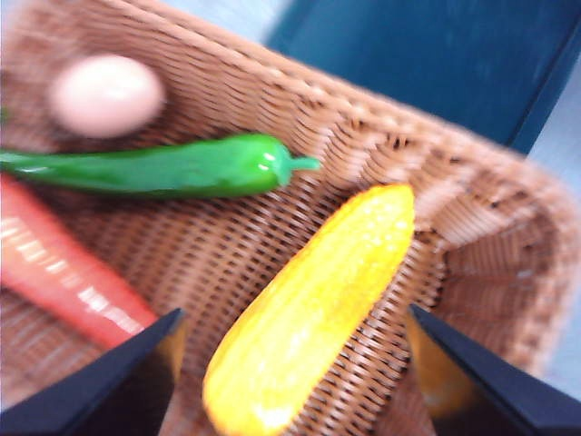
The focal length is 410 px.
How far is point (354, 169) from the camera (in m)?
0.211
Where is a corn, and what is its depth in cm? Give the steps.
Position in the image: (312, 309)
Endpoints: (271, 281), (351, 333)
Apparent span = sqrt((351 - 271)^2 + (333 - 281)^2) = 95 px
Real span: about 4.5 cm
Depth = focal length * real span / apparent span = 410 * 4.5 / 95 = 19.4 cm
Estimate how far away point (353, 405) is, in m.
0.218
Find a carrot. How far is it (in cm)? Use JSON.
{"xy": [64, 273], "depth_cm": 20.9}
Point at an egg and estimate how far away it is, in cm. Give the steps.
Position in the image: (108, 94)
Endpoints: (48, 103), (164, 89)
Apparent span = sqrt((164 - 48)^2 + (103 - 89)^2) = 117 px
Real span: about 6.9 cm
Depth = focal length * real span / apparent span = 410 * 6.9 / 117 = 24.2 cm
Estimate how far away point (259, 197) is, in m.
0.239
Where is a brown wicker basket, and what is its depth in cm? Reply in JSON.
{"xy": [472, 209], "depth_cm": 19.2}
